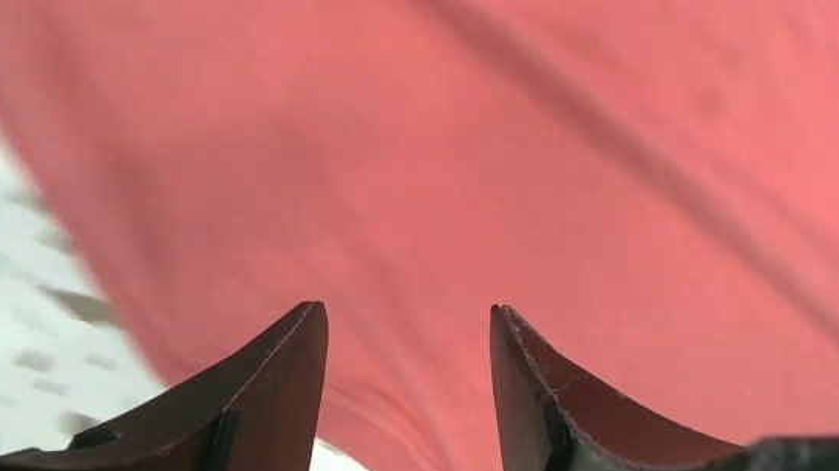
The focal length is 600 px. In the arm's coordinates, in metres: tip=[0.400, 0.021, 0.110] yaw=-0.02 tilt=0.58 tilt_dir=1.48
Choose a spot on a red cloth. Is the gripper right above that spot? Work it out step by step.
Red cloth: at (553, 71)
Going straight down, the gripper lands at: (404, 207)
Gap right in the picture ≈ 0.060 m
Gap up in the picture ≈ 0.056 m
Picture right, in the arm's axes = (cos(yaw), sin(yaw)) = (cos(-0.02), sin(-0.02)) = (1.000, -0.020)
Picture up, in the arm's axes = (-sin(yaw), cos(yaw)) = (0.020, 1.000)
Move = gap right · picture right + gap up · picture up = 0.060 · (1.000, -0.020) + 0.056 · (0.020, 1.000) = (0.061, 0.055) m
Goal = tip + move = (0.400, 0.021) + (0.061, 0.055) = (0.461, 0.076) m
Distance to move = √(0.061² + 0.055²) = 0.082 m
Lined up (within 0.02 m)? 0.082 ≥ 0.02, so no
